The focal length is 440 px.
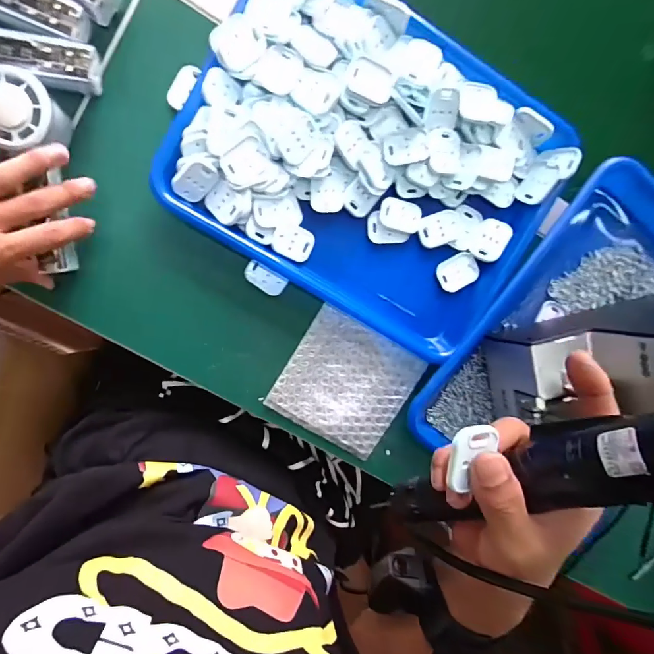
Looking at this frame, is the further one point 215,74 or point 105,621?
point 215,74

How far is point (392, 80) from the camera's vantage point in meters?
0.394

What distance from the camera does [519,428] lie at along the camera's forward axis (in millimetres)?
275

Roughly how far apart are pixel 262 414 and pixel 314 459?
11.5 centimetres

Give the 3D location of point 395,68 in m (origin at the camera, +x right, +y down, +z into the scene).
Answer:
(0.056, -0.221, 0.399)

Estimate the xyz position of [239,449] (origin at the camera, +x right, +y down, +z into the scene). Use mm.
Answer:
(-95, 133, 455)

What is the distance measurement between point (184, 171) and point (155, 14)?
0.146 m

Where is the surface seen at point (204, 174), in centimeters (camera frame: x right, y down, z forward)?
(-10.7, -13.0, 37.6)

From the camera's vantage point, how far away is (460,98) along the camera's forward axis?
0.408m

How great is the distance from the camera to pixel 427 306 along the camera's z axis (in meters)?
0.451

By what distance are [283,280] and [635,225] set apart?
1.167 feet

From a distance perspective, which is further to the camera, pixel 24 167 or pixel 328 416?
pixel 328 416

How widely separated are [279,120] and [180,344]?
22.6cm

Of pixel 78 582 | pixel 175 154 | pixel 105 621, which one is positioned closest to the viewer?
pixel 105 621

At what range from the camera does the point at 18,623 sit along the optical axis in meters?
0.206

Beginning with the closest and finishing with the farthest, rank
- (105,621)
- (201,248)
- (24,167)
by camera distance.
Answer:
(105,621) → (24,167) → (201,248)

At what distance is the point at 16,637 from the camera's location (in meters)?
0.197

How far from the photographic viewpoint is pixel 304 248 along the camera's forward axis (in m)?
0.416

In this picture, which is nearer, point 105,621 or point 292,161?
point 105,621

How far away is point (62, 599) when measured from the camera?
0.234 m

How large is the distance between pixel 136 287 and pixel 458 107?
342mm

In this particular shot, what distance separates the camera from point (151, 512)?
1.148 feet

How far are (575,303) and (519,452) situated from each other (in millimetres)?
275
